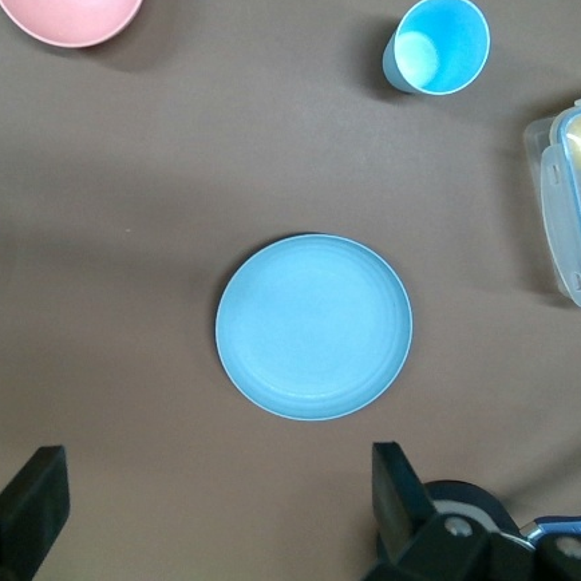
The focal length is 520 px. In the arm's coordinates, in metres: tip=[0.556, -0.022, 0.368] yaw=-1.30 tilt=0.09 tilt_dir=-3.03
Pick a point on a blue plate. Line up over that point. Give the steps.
Blue plate: at (313, 313)
Where the gripper would land: (247, 246)
Offset right in the picture ≈ 0.069 m
Offset up in the picture ≈ -0.071 m
Picture right, in the arm's axes = (cos(yaw), sin(yaw)) = (cos(-1.30), sin(-1.30)) = (0.267, -0.964)
Picture up, in the arm's axes = (-sin(yaw), cos(yaw)) = (0.964, 0.267)
Move = offset right × picture right + offset up × picture up = 0.069 × (0.267, -0.964) + (-0.071) × (0.964, 0.267) = (-0.050, -0.085) m
Target = tip + move = (0.556, -0.022) + (-0.050, -0.085) = (0.506, -0.107) m
Length of the move = √((-0.050)² + (-0.085)²) = 0.099 m
Lined up before the move (within 0.02 m)? 0.099 ≥ 0.02, so no
